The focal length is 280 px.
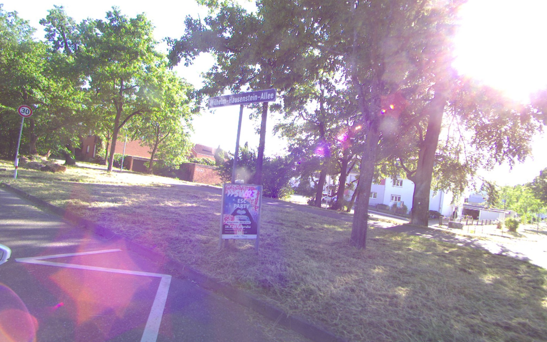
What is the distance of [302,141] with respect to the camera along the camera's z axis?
29.9m

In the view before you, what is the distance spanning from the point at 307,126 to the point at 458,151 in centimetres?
1135

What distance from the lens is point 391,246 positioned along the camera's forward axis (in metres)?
7.22

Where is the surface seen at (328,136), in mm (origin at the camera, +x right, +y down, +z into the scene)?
(4586, -3545, 24245)

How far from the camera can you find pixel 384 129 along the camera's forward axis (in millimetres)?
5707

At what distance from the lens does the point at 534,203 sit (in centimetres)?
4604

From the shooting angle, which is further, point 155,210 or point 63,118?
point 63,118

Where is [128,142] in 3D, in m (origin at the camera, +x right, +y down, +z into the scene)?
(-19.87, -4.72, 38.04)

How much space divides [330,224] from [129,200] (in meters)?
6.89

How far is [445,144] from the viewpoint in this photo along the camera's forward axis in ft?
64.7

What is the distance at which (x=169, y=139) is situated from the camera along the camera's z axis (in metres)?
32.4

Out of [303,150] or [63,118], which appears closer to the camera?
[63,118]

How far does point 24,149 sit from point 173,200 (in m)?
19.1

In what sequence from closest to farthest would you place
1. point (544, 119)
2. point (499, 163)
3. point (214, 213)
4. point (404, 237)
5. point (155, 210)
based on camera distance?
point (544, 119) < point (155, 210) < point (214, 213) < point (404, 237) < point (499, 163)

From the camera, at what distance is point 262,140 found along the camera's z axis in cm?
1156

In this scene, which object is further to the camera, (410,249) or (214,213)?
(214,213)

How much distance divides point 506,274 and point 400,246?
7.32 ft

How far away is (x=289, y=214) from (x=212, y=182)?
24.7 meters

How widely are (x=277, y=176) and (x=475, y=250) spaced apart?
1778 cm

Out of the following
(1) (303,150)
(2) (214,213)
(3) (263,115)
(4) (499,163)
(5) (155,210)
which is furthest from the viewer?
(1) (303,150)

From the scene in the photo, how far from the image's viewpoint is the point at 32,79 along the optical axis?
17.8 metres

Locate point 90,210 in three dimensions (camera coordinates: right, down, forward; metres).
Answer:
(-4.60, 0.75, 7.01)

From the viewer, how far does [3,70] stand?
697 inches
